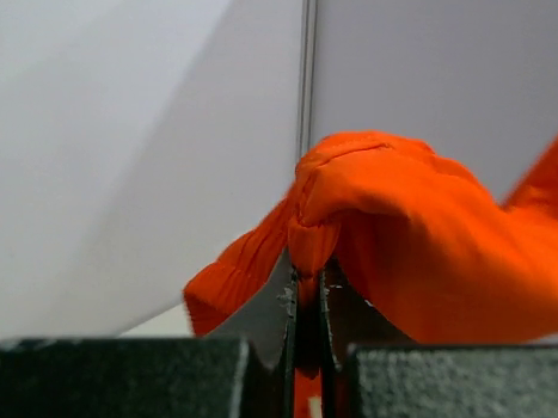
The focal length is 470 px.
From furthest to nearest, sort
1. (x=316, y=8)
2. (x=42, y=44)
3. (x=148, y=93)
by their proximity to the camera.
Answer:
(x=316, y=8), (x=148, y=93), (x=42, y=44)

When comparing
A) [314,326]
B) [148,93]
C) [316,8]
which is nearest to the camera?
[314,326]

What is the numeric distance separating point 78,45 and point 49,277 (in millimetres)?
394

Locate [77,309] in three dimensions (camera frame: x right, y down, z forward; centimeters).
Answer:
(-37.8, 18.8, 89.9)

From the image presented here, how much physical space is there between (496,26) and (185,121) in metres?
0.60

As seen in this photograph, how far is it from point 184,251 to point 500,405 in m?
1.04

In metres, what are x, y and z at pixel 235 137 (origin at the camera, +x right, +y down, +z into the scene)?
(-0.097, -0.156, 1.029)

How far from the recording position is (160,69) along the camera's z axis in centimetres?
82.6

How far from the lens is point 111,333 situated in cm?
98.5

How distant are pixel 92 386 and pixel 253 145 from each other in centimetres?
105.5

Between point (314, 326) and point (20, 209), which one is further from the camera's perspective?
point (20, 209)

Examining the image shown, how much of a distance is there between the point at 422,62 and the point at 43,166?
0.71 meters

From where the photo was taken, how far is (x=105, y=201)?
0.85m

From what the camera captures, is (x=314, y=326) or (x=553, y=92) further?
(x=553, y=92)

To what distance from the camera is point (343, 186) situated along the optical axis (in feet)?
0.44

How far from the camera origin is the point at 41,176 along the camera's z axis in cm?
75.2

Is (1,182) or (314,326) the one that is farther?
(1,182)

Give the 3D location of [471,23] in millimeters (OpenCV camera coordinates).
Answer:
(353, -344, 833)

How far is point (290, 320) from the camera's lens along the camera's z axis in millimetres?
89

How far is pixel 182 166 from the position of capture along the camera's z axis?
94.8cm

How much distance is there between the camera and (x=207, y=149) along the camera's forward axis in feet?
3.21

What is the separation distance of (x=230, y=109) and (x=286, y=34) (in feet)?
0.70

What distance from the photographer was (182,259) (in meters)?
1.05
